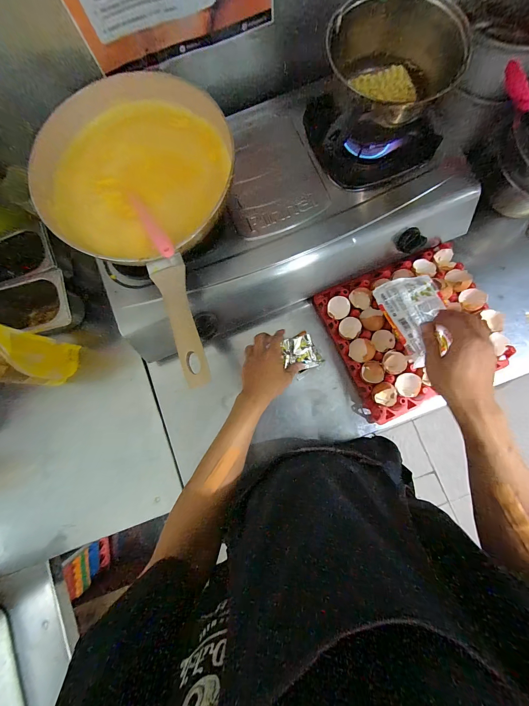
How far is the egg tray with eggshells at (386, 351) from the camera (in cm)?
54.1
